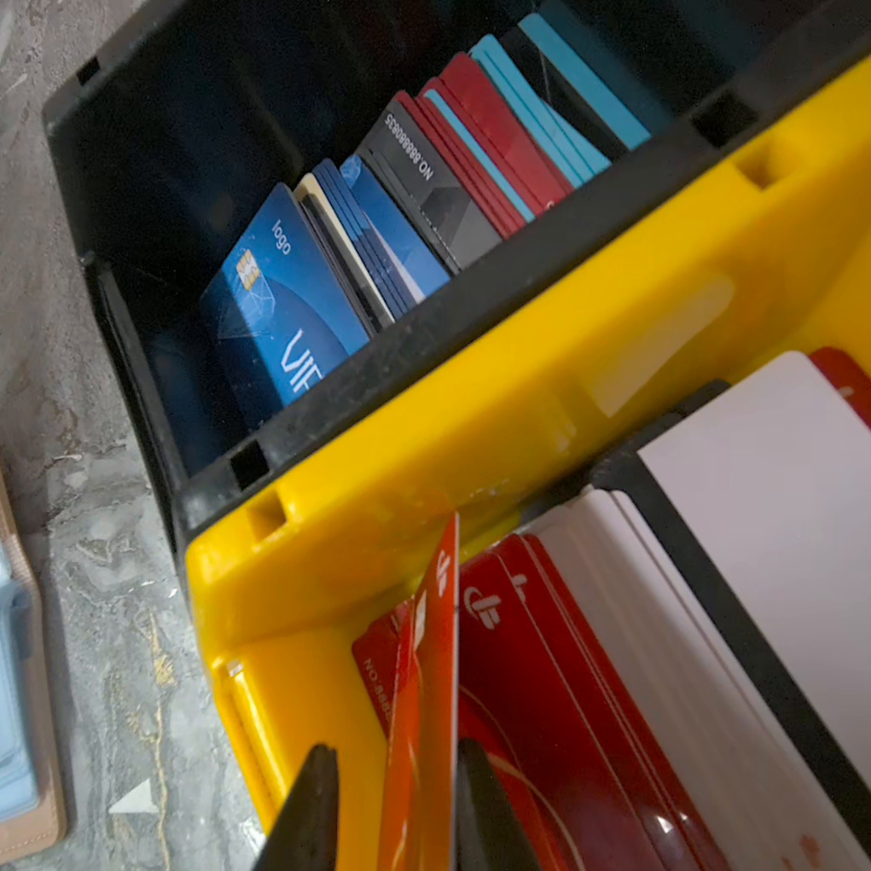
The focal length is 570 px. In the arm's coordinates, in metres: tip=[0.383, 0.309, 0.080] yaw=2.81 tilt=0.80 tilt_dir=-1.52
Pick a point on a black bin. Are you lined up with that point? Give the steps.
Black bin: pixel (245, 82)
Where the gripper would land if it went straight down: (458, 720)
Error right in the picture: about -0.042 m
Error up in the picture: about 0.153 m
Picture right, in the arm's axes = (cos(yaw), sin(yaw)) = (cos(2.81), sin(2.81)) = (-0.946, 0.326)
Picture up, in the arm's axes = (-sin(yaw), cos(yaw)) = (-0.326, -0.946)
Move = error right * picture right + error up * picture up = -0.042 * (-0.946, 0.326) + 0.153 * (-0.326, -0.946) = (-0.010, -0.158) m
New position = tip + move = (0.383, 0.309) + (-0.010, -0.158) = (0.373, 0.151) m
Length of the move = sqrt((-0.010)^2 + (-0.158)^2) = 0.158 m
Lined up (within 0.02 m)? 0.158 >= 0.02, so no
